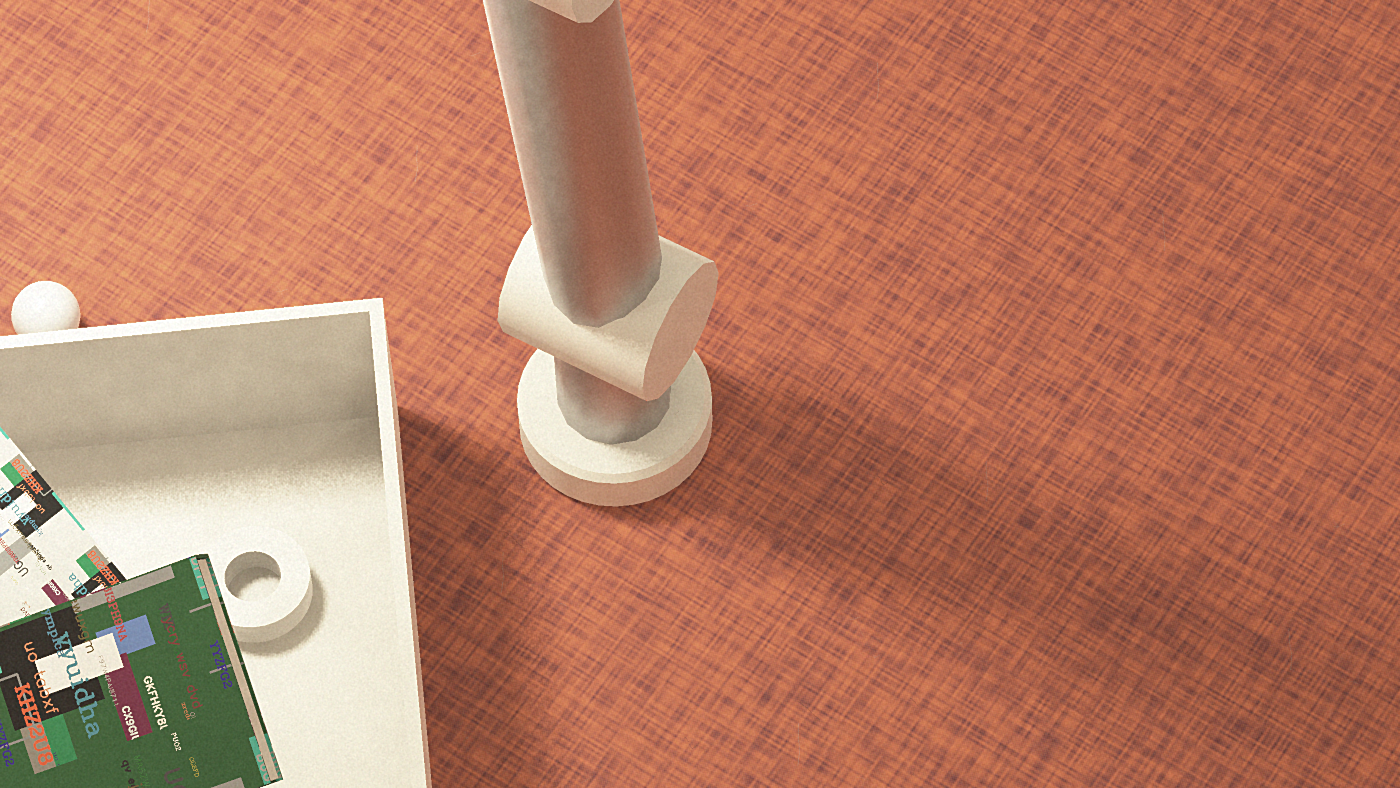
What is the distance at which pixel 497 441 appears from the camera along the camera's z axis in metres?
2.73

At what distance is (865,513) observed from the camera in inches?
106.23

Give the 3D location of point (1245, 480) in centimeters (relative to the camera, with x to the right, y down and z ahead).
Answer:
(31.2, 5.0, 270.6)

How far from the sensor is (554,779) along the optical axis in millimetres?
2617

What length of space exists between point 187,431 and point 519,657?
24.1cm

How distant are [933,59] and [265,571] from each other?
0.52 meters

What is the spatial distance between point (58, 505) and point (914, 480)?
496mm

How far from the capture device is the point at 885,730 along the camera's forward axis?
2629 millimetres

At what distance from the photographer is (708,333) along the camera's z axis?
2.76m

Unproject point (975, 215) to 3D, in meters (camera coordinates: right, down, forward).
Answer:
(0.163, -0.106, 2.798)

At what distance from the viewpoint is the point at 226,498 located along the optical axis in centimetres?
270.6

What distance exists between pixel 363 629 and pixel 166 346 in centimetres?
19.4

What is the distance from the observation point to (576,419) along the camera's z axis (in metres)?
2.67

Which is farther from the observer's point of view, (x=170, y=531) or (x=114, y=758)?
(x=170, y=531)

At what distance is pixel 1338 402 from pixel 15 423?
76.0cm

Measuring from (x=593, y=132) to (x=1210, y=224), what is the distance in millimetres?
554

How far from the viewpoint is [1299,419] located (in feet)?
8.94

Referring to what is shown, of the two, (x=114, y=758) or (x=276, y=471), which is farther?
(x=276, y=471)

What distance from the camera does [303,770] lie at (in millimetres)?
2618

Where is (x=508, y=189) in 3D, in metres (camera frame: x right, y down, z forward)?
(-0.114, -0.122, 2.812)
